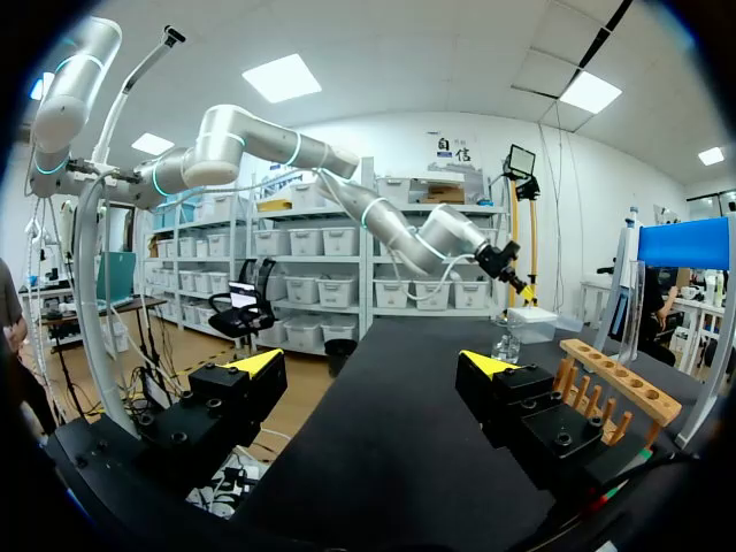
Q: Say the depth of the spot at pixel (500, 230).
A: around 6.4 ft
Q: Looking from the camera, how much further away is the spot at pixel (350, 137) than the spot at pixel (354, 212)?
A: around 5.9 ft
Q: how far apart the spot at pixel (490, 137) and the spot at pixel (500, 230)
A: around 3.8 ft
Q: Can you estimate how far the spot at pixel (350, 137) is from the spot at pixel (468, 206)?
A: around 5.2 ft
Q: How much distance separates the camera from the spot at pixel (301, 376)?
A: around 5.8 ft
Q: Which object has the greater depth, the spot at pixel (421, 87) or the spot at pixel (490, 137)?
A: the spot at pixel (490, 137)
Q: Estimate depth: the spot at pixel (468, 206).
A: around 5.8 ft
